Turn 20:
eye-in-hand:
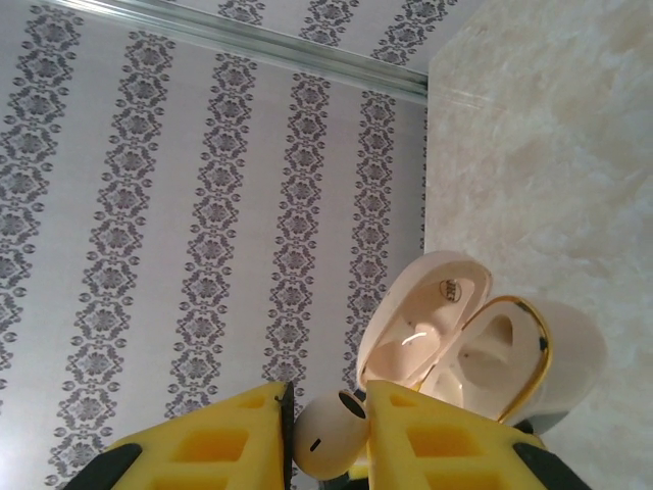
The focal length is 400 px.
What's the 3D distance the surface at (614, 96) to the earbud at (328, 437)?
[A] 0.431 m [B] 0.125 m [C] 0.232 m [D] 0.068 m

[A] 0.431 m

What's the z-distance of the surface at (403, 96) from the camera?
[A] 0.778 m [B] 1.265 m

[A] 0.778 m

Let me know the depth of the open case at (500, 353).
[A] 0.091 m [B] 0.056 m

[A] 0.091 m

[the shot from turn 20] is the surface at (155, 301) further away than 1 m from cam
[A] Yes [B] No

[B] No

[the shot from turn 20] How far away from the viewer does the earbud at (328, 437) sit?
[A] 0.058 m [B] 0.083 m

[B] 0.083 m

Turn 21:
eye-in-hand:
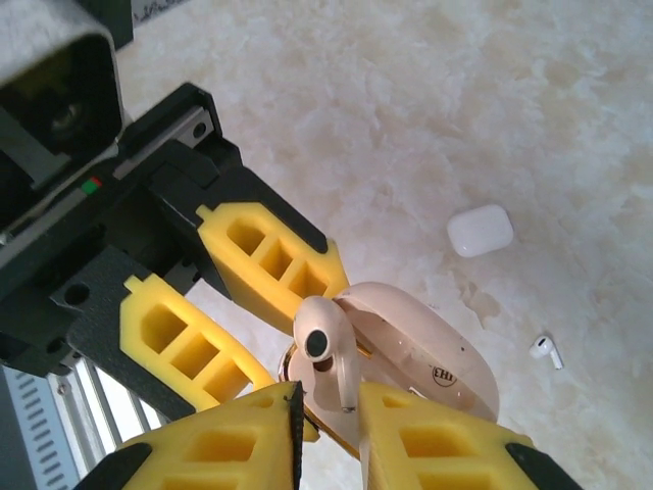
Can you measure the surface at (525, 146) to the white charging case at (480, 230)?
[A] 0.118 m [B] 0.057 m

[A] 0.118 m

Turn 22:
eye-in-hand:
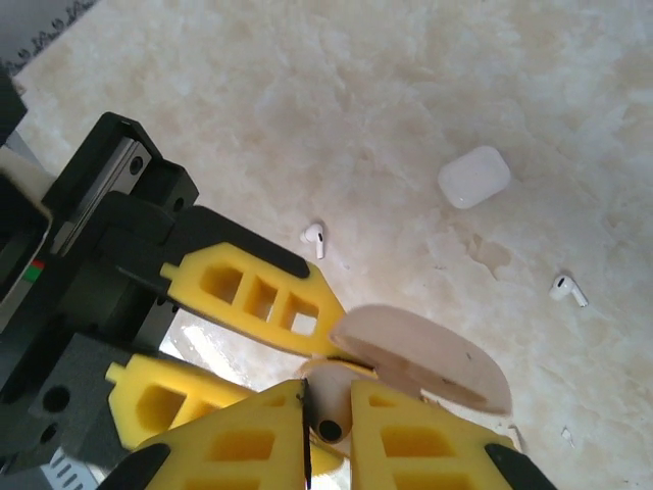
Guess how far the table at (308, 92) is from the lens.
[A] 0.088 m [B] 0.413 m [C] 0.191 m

[B] 0.413 m

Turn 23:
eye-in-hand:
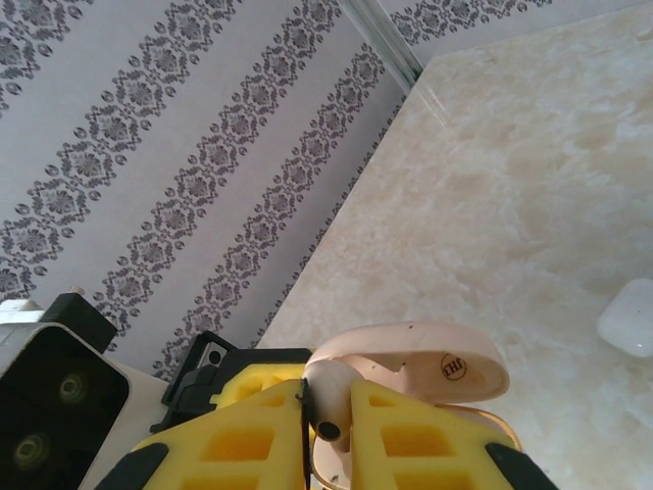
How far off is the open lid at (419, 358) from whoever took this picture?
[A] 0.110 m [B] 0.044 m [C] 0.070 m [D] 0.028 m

[A] 0.110 m

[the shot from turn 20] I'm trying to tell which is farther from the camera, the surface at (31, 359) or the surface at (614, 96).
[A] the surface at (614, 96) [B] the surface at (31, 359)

[B] the surface at (31, 359)

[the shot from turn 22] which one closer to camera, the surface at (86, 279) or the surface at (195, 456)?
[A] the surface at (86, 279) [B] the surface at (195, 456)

[B] the surface at (195, 456)

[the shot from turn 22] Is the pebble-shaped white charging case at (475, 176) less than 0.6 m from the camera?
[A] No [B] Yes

[B] Yes

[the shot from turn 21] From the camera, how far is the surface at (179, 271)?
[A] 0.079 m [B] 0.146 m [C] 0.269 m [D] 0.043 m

[B] 0.146 m

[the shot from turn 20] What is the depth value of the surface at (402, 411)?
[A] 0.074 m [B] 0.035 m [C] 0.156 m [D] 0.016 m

[A] 0.074 m

